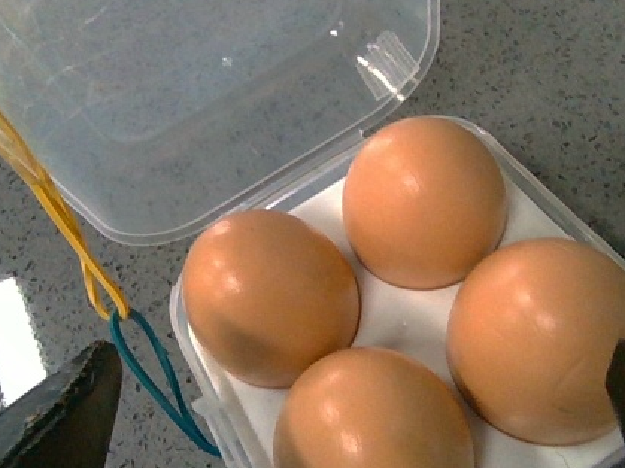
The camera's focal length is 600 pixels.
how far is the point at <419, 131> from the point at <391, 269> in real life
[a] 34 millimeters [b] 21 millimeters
[a]
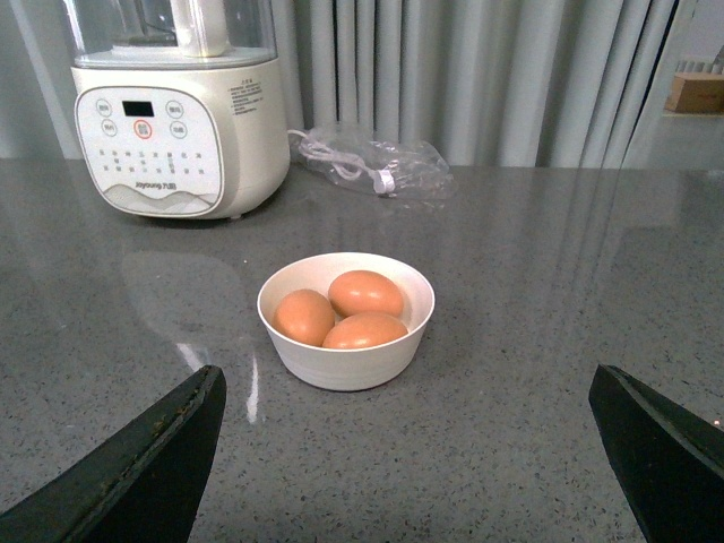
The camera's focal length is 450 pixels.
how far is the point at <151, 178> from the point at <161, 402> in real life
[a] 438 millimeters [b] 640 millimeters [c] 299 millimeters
[a]
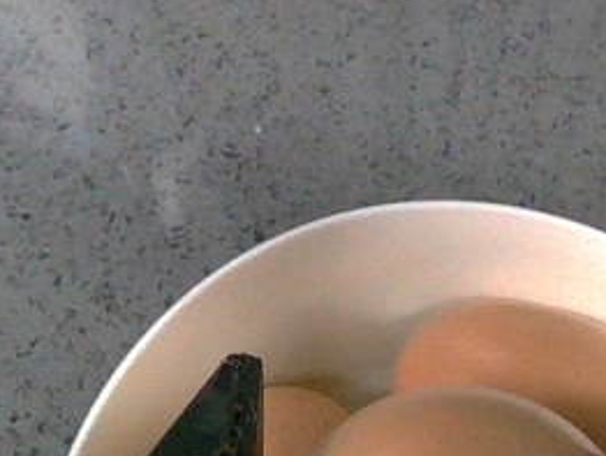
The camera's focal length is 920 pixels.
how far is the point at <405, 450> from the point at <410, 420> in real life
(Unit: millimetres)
4 millimeters.
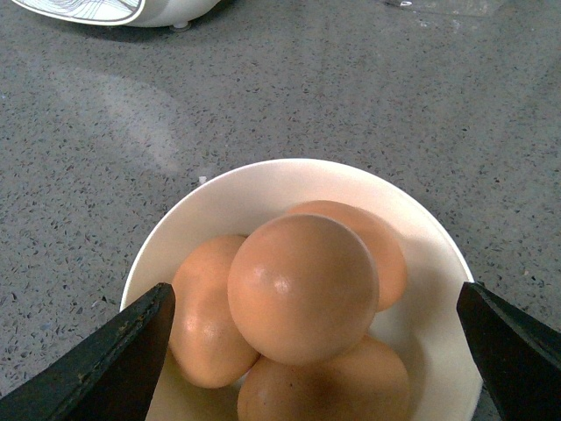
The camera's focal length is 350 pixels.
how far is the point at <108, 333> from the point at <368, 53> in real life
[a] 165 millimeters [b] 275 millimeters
[b]
